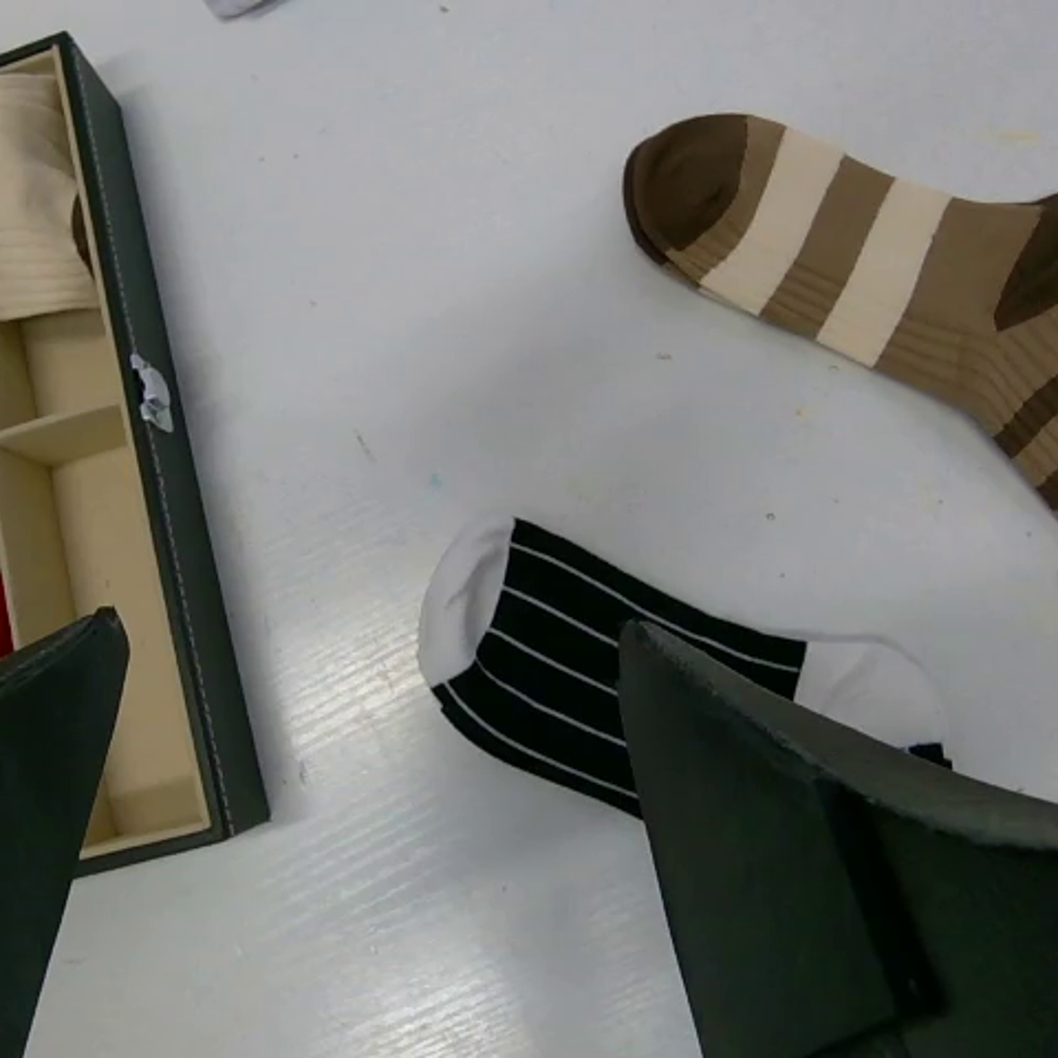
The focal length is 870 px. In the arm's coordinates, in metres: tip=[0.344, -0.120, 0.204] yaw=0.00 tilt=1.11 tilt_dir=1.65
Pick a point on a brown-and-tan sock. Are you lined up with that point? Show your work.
Brown-and-tan sock: at (975, 303)
Where the gripper would land, going straight down: (458, 688)
Gap right in the image ≈ 0.196 m
Gap up in the image ≈ 0.145 m
Image right, in the arm's axes = (cos(yaw), sin(yaw)) = (cos(0.00), sin(0.00)) = (1.000, 0.000)
Image up, in the arm's axes = (-sin(yaw), cos(yaw)) = (0.000, 1.000)
Move = gap right * image right + gap up * image up = 0.196 * (1.000, 0.000) + 0.145 * (0.000, 1.000) = (0.196, 0.145) m
New position = tip + move = (0.344, -0.120) + (0.196, 0.145) = (0.540, 0.025) m
Length of the move = sqrt(0.196^2 + 0.145^2) = 0.244 m
Lined up (within 0.02 m)? 0.244 >= 0.02, so no
